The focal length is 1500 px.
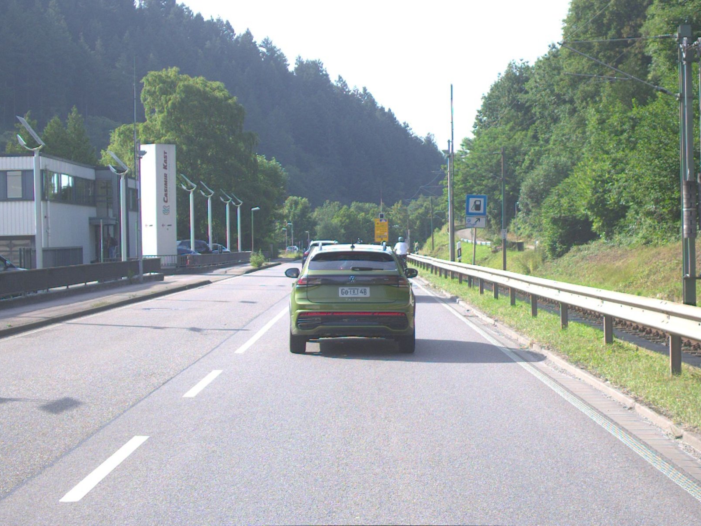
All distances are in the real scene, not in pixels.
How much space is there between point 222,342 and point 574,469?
1250cm

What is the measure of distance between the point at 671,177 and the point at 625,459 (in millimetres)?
52654

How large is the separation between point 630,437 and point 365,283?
7979 mm

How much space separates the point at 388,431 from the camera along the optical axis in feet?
39.6

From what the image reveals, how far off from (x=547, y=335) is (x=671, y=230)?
48500mm

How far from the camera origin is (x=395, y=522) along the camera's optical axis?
818cm

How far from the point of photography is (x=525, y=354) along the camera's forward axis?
20.1 m

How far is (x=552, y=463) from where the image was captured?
33.9ft

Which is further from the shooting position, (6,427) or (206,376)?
(206,376)

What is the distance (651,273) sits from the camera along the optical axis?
200 feet

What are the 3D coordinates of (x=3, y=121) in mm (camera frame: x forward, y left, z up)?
(29335, 6748, 2745)

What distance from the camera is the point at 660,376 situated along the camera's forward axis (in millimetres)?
14715

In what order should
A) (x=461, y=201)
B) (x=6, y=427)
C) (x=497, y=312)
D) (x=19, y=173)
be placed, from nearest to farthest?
1. (x=6, y=427)
2. (x=497, y=312)
3. (x=461, y=201)
4. (x=19, y=173)

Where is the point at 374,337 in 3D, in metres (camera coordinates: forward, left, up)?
(19.38, -0.31, -0.96)

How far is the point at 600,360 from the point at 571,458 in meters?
6.97

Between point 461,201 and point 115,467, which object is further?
point 461,201

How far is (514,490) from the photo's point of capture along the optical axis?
9.27 metres

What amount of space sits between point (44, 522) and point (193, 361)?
10619mm

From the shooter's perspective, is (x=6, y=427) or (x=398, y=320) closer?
(x=6, y=427)

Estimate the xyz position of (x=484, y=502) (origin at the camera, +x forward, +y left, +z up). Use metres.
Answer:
(8.91, -0.80, -1.41)

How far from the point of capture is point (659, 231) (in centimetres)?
7183

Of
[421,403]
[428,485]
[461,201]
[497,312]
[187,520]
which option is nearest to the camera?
[187,520]

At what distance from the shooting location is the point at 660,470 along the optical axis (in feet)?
33.1
